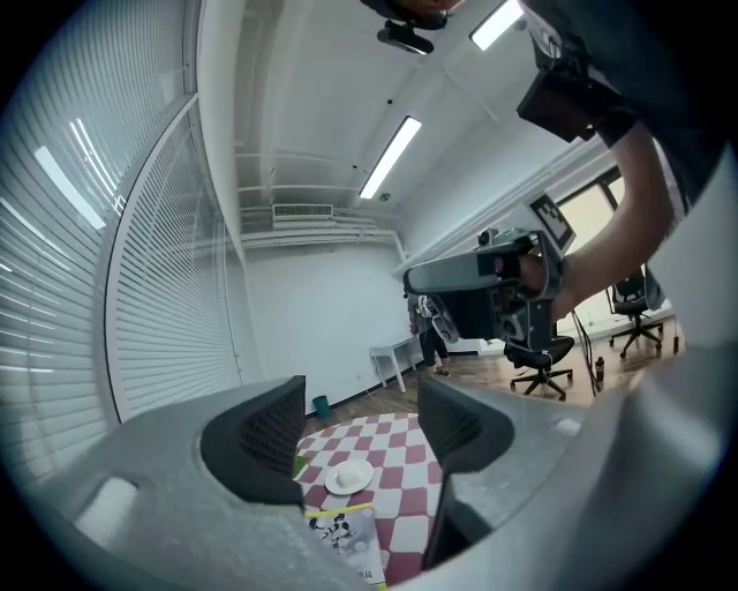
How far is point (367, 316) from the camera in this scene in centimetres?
318.1

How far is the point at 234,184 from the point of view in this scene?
1.704m

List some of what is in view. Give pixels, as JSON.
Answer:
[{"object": "plate", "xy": [347, 476]}]

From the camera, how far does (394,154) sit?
5.480ft

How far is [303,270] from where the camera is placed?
115.56 inches

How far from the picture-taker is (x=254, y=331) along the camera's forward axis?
2.209 metres

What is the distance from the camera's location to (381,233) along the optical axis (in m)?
3.339

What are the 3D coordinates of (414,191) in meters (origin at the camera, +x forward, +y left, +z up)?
(3.199, -1.016, 2.111)

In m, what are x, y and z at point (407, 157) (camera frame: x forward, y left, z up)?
(2.368, -0.694, 2.222)

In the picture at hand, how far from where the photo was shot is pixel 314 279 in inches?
116.60

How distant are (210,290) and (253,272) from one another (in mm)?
1867

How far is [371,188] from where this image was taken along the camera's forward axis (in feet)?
7.141

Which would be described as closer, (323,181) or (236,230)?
(236,230)

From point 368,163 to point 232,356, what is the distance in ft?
9.797

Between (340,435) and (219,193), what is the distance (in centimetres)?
187.8

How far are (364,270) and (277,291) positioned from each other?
1720 mm

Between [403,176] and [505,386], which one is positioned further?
[403,176]

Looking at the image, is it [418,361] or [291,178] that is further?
[418,361]
